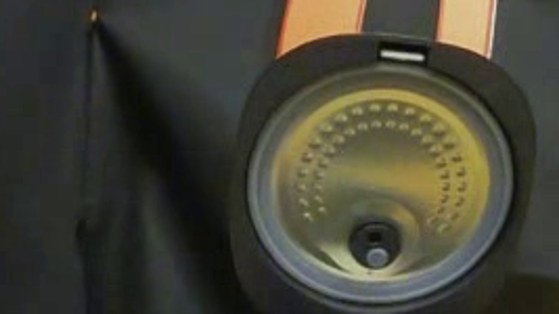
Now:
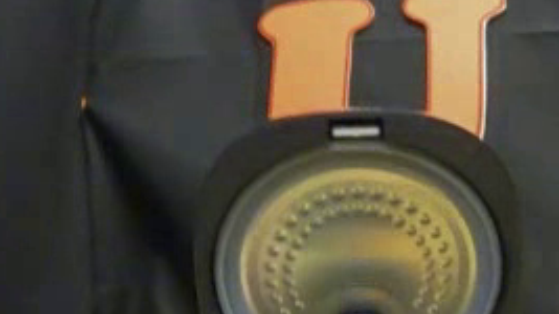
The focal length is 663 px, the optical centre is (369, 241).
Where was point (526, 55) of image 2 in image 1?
[533, 17]
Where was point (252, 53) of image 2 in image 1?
out of view
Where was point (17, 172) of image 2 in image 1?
[20, 81]
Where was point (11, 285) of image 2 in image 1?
[0, 192]
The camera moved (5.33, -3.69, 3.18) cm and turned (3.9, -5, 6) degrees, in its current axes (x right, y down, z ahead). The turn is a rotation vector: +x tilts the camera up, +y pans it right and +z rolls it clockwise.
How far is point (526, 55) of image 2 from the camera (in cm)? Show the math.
Same point in image 1: (533, 17)
Lens distortion: too large to triangulate
Estimated depth ≈ 69.1 cm
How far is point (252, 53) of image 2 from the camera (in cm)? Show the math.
Same point in image 1: out of view, so can't triangulate
Estimated depth ≈ 80.2 cm
